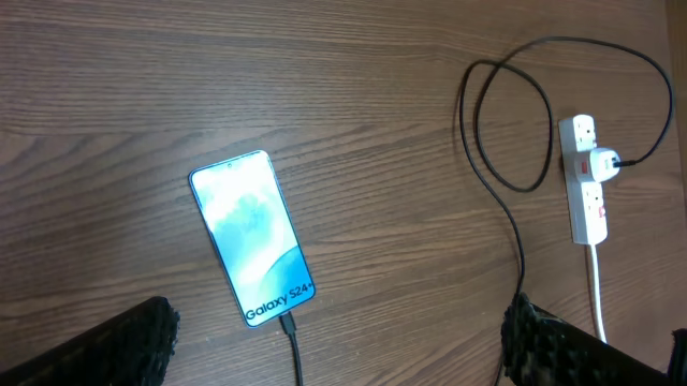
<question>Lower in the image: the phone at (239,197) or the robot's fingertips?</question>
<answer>the robot's fingertips</answer>
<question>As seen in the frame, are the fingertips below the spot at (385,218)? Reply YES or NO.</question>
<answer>YES</answer>
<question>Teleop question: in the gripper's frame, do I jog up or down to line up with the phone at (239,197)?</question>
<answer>down</answer>
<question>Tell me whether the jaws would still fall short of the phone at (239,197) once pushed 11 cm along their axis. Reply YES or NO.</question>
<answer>YES</answer>
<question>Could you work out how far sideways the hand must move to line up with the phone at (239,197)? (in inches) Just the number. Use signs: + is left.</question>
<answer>+3.8</answer>
